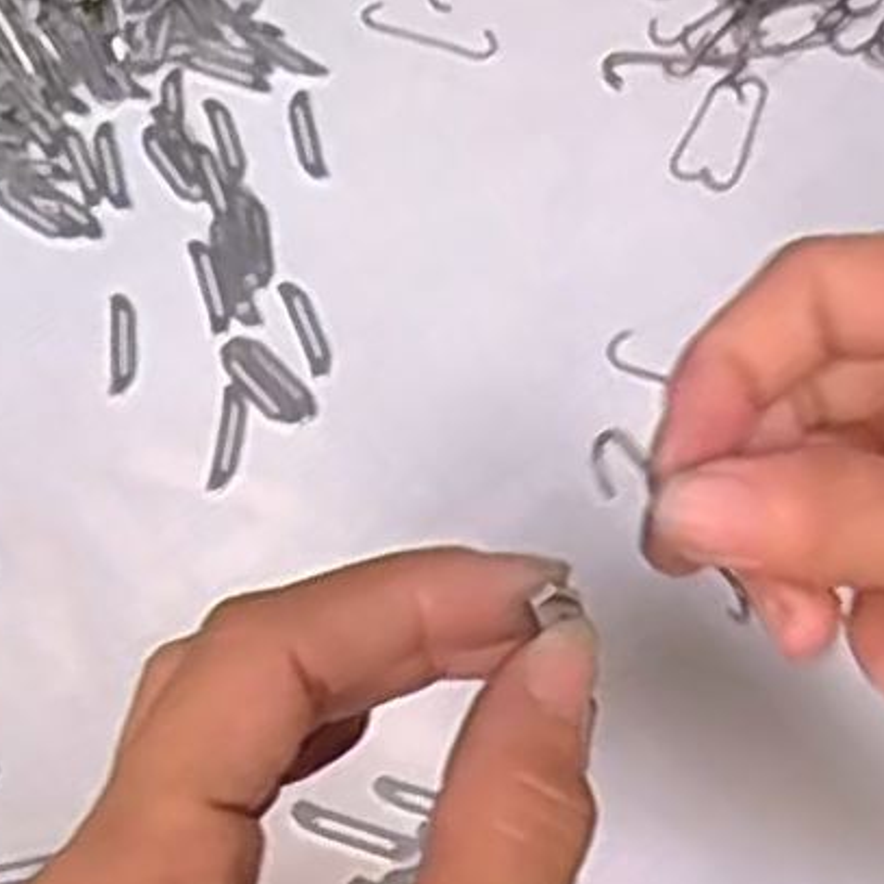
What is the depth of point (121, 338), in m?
0.44
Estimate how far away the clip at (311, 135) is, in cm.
46.7
